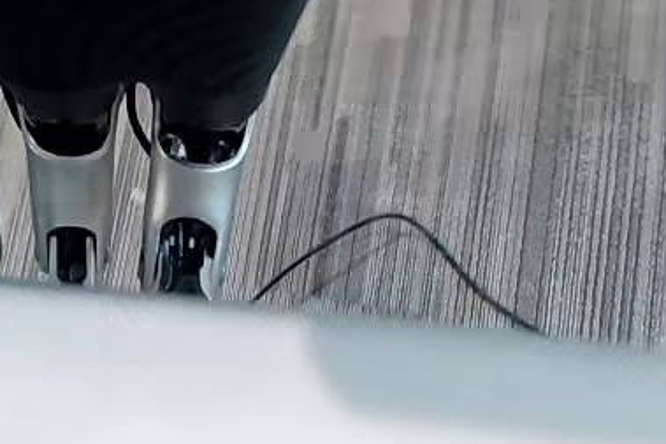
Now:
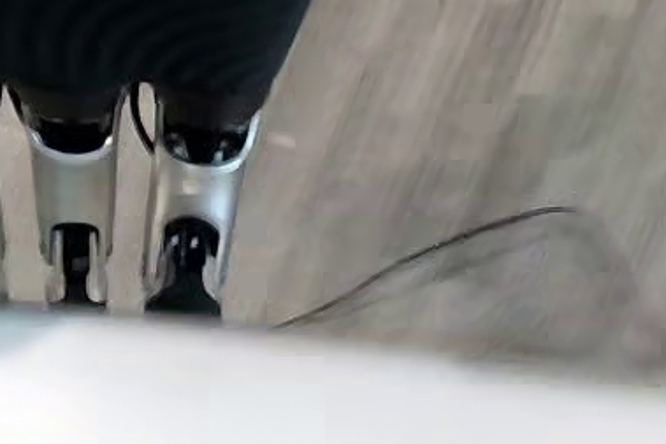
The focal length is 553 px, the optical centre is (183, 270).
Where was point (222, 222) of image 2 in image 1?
on the gripper
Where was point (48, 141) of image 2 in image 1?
on the gripper
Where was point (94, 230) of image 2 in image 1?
on the gripper
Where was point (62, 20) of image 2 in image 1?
on the gripper
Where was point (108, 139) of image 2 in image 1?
on the gripper
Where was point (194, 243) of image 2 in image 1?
on the gripper
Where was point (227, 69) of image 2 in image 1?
on the gripper
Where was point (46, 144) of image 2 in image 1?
on the gripper
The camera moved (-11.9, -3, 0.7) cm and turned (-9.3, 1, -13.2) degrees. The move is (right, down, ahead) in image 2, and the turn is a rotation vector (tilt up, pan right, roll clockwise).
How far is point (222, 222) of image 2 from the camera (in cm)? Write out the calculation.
Same point in image 1: it moves with the camera, so can't triangulate
Depth ≈ 12.4 cm
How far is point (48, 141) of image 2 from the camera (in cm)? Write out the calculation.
Same point in image 1: it moves with the camera, so can't triangulate
Depth ≈ 12.3 cm
